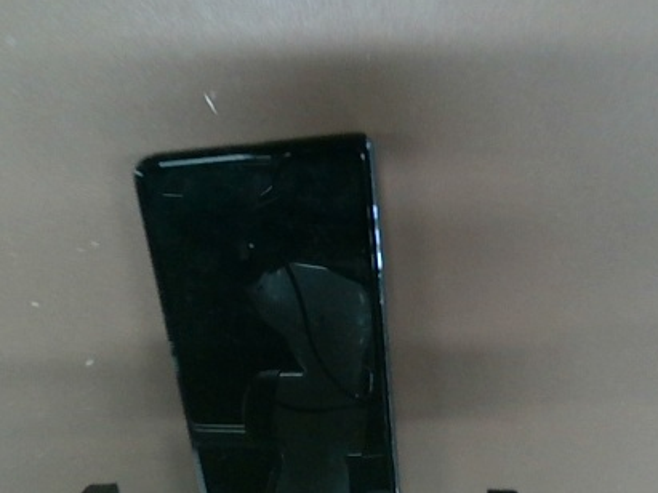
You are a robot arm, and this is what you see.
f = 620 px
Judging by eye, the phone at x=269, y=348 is 7.7 inches from the camera.
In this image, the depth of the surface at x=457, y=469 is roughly 9.0 inches.
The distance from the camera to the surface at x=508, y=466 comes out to 8.9 inches.
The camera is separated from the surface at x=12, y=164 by 7.6 inches.
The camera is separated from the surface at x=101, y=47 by 7.2 inches.
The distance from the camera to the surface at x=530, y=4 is 7.0 inches.
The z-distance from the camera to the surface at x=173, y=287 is 7.5 inches.
